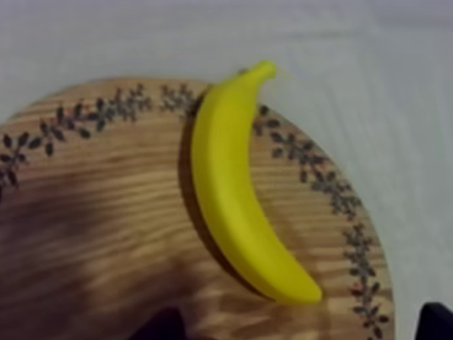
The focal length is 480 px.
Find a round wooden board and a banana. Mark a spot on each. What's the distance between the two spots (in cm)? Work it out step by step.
Round wooden board: at (67, 246), depth ~ 26.2 cm
Banana: at (254, 250), depth ~ 27.7 cm
Difference across the image ~ 11.3 cm
Depth difference = 27.7 - 26.2 = 1.5 cm
Straight-line distance = sqrt(difference across the image**2 + depth difference**2) = sqrt(11.3**2 + 1.5**2) = 11.4 cm
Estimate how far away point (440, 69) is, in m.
0.40
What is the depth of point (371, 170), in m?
0.36
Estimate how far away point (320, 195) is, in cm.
32.7
